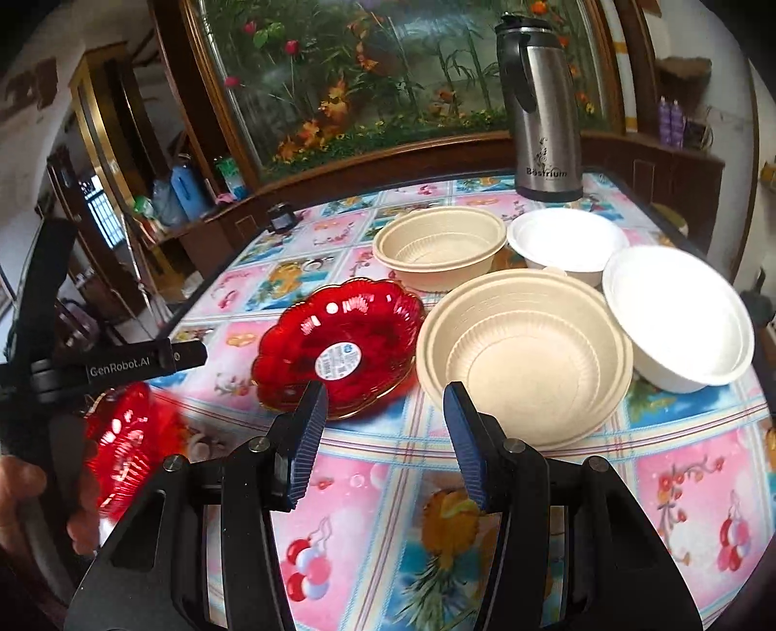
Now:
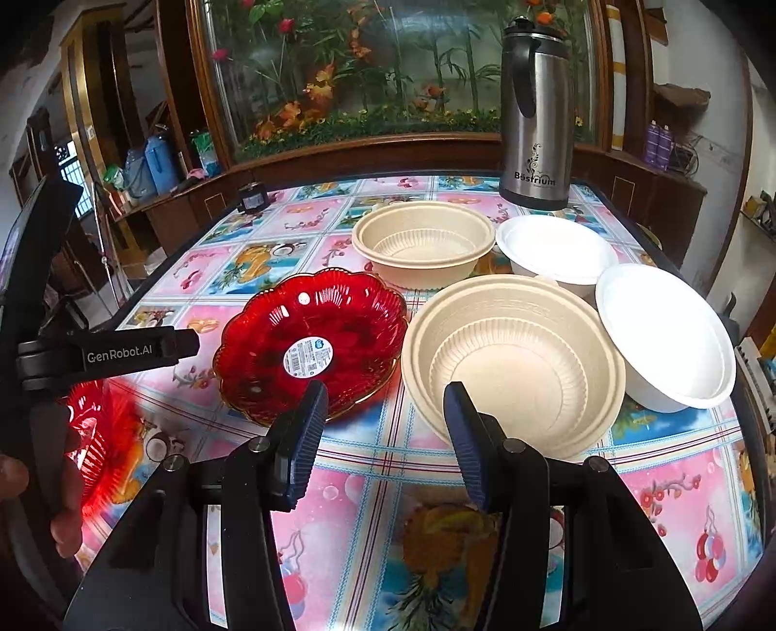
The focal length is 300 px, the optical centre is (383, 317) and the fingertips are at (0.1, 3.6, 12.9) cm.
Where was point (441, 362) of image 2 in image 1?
[458, 357]
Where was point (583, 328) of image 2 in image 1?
[592, 314]
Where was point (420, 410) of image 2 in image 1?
[436, 404]
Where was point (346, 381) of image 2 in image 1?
[373, 380]
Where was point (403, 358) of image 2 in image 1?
[417, 357]
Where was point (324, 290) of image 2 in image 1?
[350, 299]
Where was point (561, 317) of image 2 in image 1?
[571, 305]
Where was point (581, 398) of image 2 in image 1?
[594, 384]
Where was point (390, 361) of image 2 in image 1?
[408, 360]
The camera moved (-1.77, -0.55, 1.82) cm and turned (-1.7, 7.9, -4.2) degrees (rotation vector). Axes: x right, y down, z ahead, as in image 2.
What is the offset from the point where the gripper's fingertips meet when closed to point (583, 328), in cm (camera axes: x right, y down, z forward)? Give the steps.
Match in image 1: (592, 314)
Lens distortion: large, but it mostly cancels out here
Without the rotation = (592, 314) rotated by (1.7, -7.9, 4.2) degrees = (536, 318)
Parallax in x = 536 - 583 = -47 px
Pixels from centre = 536 - 383 = 153 px
Depth = (focal length * move right - pixels from centre * move ahead) / parallax = (300 * (-1.77) - 153 * 1.82) / (-47) = (-531 - 278.46) / (-47) = -809.46 / (-47) = 17.2 cm
Right of the camera ~ 13.6 cm
Down from the camera ~ 0.7 cm
Offset = (right, down, depth) - fingertips = (13.6, 0.7, 17.2) - (0.1, 3.6, 12.9) = (13.5, -2.9, 4.3) cm
Between the fingers? no
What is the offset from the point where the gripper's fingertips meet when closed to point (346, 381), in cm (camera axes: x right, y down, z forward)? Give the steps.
Match in image 1: (373, 380)
Lens distortion: small
Without the rotation = (373, 380) rotated by (1.7, -7.9, 4.2) degrees = (327, 369)
Parallax in x = 327 - 346 = -19 px
Pixels from centre = 327 - 383 = -56 px
Depth = (focal length * move right - pixels from centre * move ahead) / parallax = (300 * (-1.77) - (-56) * 1.82) / (-19) = (-531 - (-101.92)) / (-19) = -429.08 / (-19) = 22.6 cm
Right of the camera = (x - centre x) * depth / focal length = (346 - 383) * 22.6 / 300 = -2.8 cm
Down from the camera = (y - centre y) * depth / focal length = (381 - 317) * 22.6 / 300 = 4.8 cm
Offset = (right, down, depth) - fingertips = (-2.8, 4.8, 22.6) - (0.1, 3.6, 12.9) = (-2.9, 1.2, 9.7) cm
Between the fingers? no
